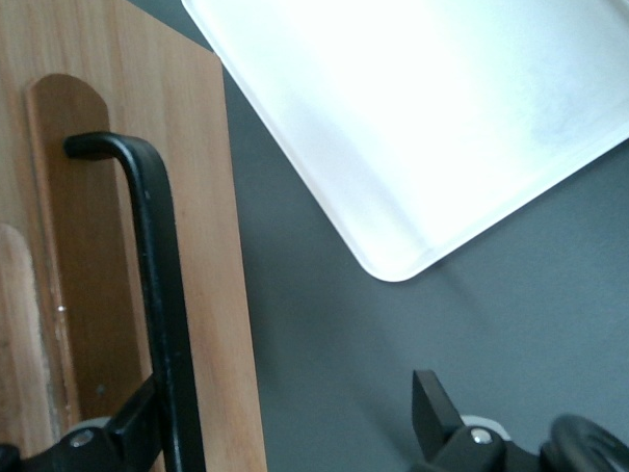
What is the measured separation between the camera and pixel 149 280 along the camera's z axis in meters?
0.121

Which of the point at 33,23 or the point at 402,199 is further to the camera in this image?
the point at 402,199

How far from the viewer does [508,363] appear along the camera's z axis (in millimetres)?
334

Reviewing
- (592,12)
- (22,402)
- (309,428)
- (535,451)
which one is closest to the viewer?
(22,402)

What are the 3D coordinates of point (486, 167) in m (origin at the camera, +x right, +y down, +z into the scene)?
(0.141, -0.056, 0.329)

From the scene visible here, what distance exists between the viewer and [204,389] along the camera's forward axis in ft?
0.619

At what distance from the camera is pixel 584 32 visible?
0.975 ft

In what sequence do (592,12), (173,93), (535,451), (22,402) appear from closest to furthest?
1. (22,402)
2. (173,93)
3. (592,12)
4. (535,451)

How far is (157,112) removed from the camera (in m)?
0.187

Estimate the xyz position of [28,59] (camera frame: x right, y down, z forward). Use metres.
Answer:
(-0.093, -0.058, 0.130)

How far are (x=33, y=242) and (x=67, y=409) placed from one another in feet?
0.176

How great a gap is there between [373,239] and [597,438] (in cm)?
27.6

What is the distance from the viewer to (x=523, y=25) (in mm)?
311

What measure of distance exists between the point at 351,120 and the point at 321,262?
0.448 ft

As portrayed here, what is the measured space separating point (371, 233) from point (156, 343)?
270mm

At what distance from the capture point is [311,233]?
0.392m

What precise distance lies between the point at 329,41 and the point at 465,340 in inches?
11.65

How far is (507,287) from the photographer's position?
0.330m

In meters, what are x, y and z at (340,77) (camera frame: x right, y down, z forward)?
(0.024, -0.146, 0.368)

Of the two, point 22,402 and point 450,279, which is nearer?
point 22,402

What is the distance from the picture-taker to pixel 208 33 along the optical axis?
41.5 cm

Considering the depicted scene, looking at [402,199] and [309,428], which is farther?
[309,428]
